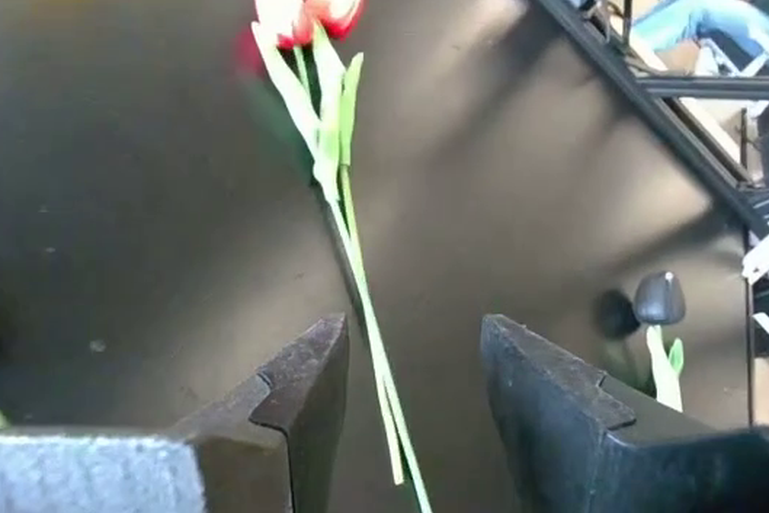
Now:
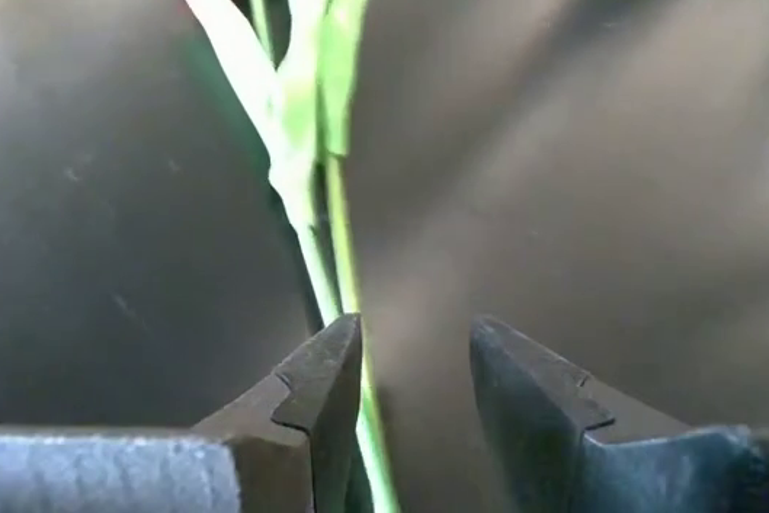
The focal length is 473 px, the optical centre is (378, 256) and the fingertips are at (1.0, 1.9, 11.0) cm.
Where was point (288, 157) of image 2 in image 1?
[324, 161]
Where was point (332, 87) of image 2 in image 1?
[344, 129]
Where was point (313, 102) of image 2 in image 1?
[337, 136]
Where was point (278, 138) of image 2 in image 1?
[320, 151]
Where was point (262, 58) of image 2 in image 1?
[308, 103]
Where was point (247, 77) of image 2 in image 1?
[296, 114]
